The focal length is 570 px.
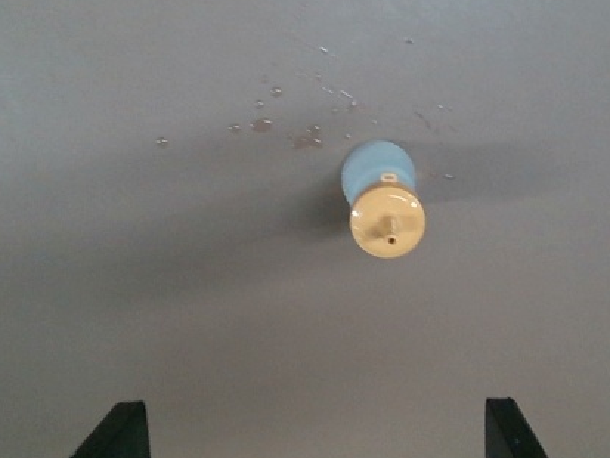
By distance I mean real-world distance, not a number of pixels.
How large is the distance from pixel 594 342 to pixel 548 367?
55 millimetres

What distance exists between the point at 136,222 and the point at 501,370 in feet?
1.349

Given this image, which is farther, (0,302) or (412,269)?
(0,302)

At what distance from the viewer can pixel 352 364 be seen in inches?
24.30

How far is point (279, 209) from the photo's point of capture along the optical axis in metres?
0.570

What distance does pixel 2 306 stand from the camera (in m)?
0.624

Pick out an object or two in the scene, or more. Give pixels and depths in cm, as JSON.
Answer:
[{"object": "sauce bottle", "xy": [386, 204], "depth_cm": 39.7}]

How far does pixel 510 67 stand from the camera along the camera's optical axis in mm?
512

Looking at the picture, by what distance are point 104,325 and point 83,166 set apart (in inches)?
6.71

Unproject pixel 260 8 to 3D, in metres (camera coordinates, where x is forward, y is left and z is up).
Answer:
(0.514, 0.040, 0.201)

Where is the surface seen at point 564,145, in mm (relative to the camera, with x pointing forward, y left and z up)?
(530, -252, 81)

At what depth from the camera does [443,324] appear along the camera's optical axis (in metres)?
0.596

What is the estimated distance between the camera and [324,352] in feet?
2.018

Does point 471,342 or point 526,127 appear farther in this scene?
point 471,342

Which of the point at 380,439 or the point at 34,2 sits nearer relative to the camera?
the point at 34,2

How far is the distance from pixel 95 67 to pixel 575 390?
0.594m

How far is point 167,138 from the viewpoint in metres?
0.557

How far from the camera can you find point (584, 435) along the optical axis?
62.5 cm
